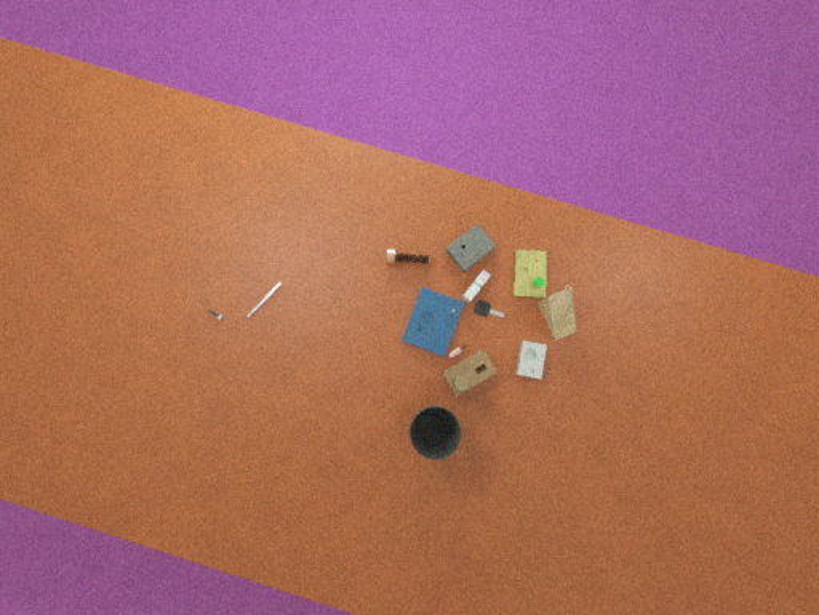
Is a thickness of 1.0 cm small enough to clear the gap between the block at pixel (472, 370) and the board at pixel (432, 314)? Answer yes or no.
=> yes
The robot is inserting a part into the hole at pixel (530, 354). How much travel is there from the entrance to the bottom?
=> 0.7 cm
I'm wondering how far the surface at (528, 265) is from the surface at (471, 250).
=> 11.0 cm
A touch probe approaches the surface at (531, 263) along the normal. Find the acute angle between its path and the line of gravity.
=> 2°
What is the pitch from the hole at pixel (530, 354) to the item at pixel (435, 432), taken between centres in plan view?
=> 21.4 cm
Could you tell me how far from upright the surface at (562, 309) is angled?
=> 46°
